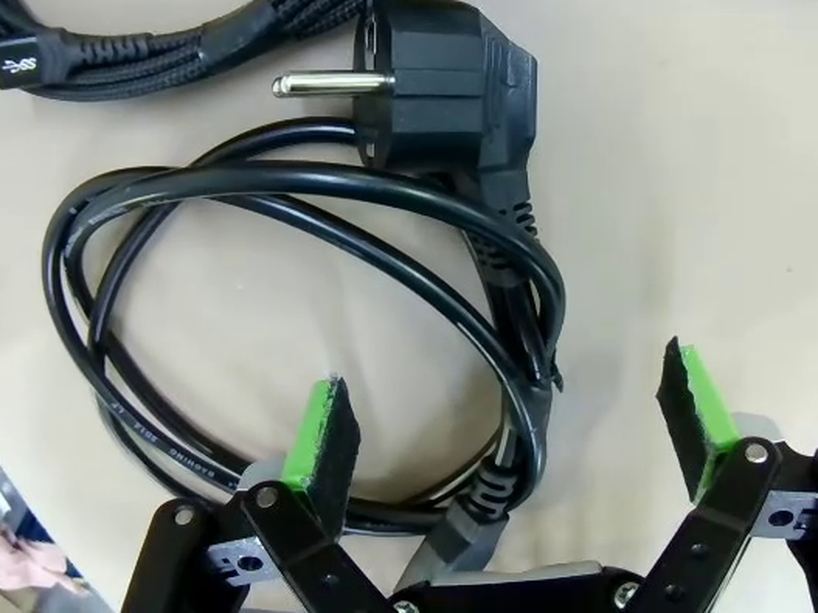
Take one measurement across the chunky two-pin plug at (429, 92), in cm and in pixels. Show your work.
True span ≈ 3.7 cm
Endpoints: (398, 171), (466, 4)
Span in pixels = √((466 - 398)² + (171 - 4)²) = 180 px
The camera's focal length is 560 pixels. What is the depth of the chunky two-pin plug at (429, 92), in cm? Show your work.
Depth = focal length · true span / span in pixels = 560 · 3.7 / 180 = 11.5 cm
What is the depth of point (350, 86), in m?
0.108
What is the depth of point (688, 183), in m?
0.139
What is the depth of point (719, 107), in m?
0.130
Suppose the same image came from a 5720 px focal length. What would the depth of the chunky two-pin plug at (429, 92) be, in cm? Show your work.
Depth = focal length · true span / span in pixels = 5720 · 3.7 / 180 = 117.6 cm
